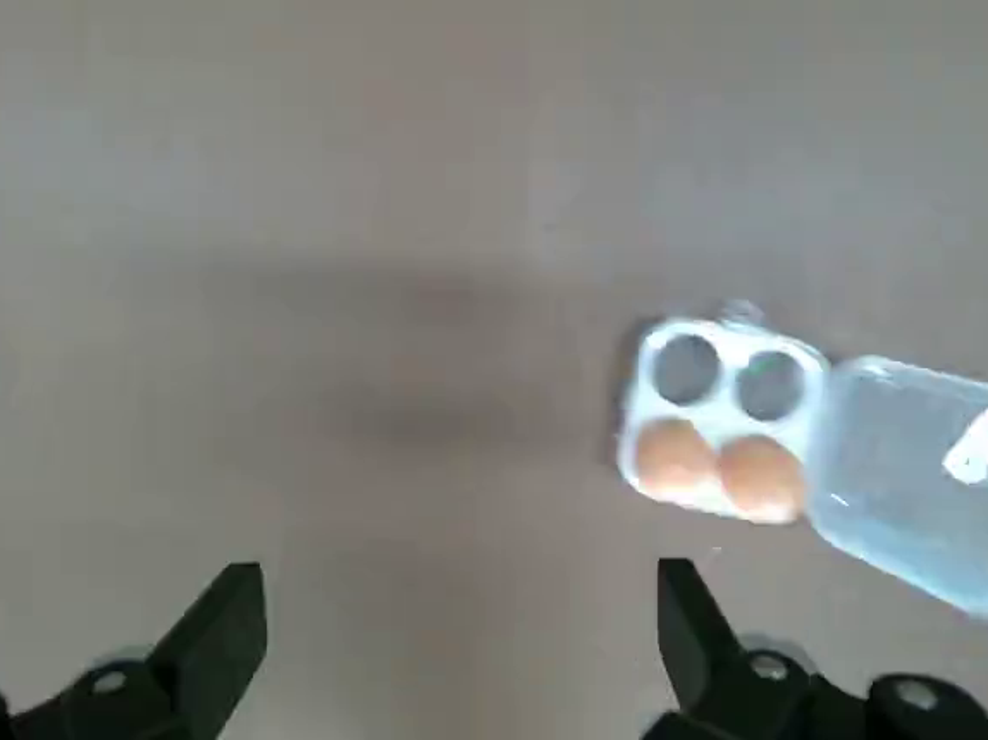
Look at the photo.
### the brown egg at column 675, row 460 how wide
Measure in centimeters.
4

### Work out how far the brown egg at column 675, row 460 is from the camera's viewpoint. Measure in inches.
14

